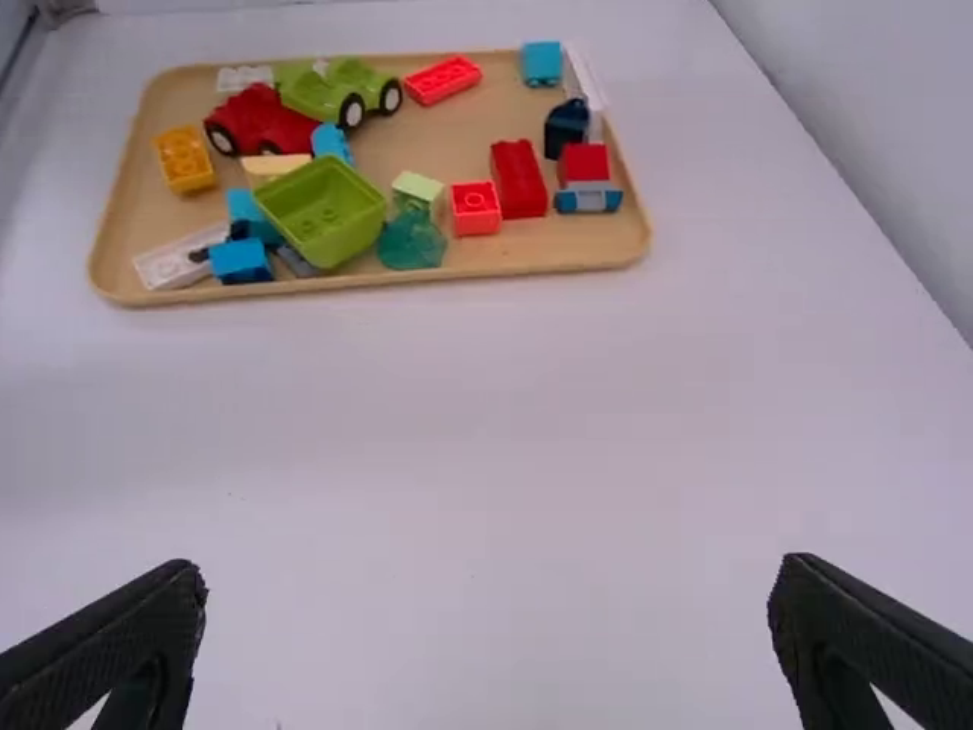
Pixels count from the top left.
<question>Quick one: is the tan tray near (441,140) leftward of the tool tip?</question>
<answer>Yes</answer>
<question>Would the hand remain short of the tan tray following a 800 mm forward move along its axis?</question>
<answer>No</answer>
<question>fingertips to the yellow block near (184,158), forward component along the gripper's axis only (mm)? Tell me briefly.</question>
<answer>381 mm forward.</answer>
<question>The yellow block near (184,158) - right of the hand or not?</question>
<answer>No</answer>
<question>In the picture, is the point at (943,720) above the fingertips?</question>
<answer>No.</answer>
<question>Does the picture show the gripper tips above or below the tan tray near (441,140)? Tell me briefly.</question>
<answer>The gripper tips appear below the tan tray near (441,140) in the picture.</answer>
